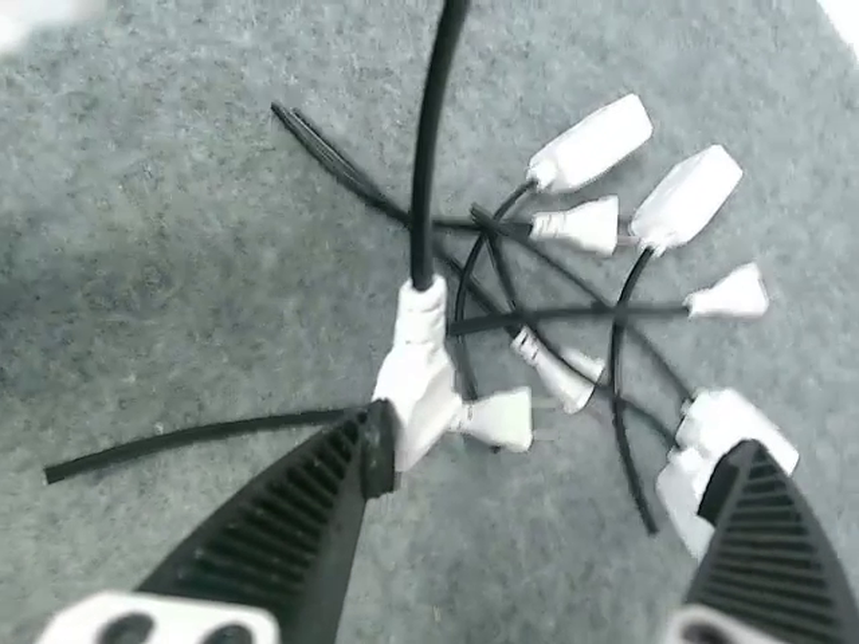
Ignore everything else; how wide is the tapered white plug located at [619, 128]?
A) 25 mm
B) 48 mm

A

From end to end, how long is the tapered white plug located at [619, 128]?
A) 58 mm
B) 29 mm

A

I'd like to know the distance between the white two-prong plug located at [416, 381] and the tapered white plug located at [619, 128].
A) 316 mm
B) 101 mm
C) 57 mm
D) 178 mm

D

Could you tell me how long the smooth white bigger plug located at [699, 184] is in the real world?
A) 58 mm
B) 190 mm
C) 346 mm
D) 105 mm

A

